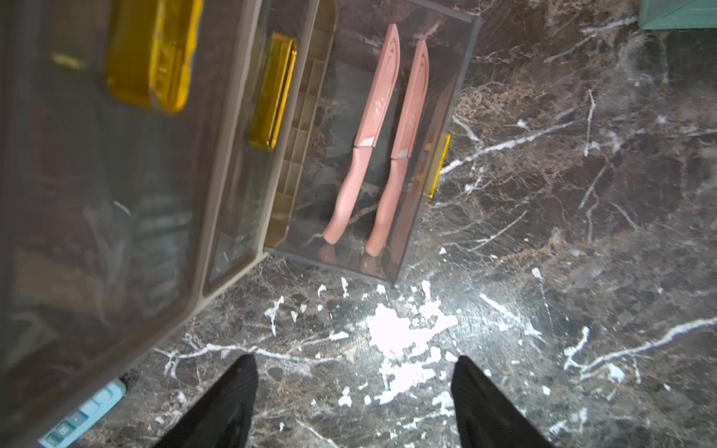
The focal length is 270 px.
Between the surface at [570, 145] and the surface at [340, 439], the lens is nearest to the surface at [570, 145].
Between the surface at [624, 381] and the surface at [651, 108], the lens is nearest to the surface at [651, 108].
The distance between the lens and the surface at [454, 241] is 27.1 cm.
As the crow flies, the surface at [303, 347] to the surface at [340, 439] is 11.1 cm.
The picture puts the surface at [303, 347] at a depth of 29.0 cm.
